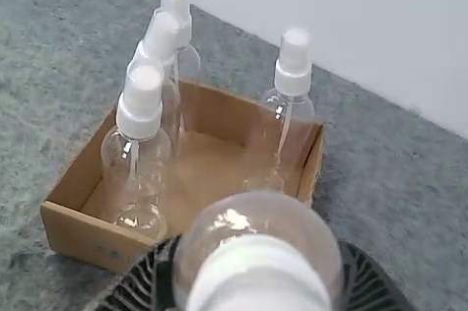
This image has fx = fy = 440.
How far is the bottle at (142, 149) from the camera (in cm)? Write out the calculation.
Actual size: about 4.0 cm
Opposite edges: (100, 149), (170, 149)
Size in the image = 170 - 100 = 70 px
Distance from the camera = focal length * actual size / size in the image = 440 * 4.0 / 70 = 25.1 cm
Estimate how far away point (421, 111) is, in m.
0.492
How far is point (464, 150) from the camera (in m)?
0.467
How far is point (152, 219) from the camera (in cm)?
32.6
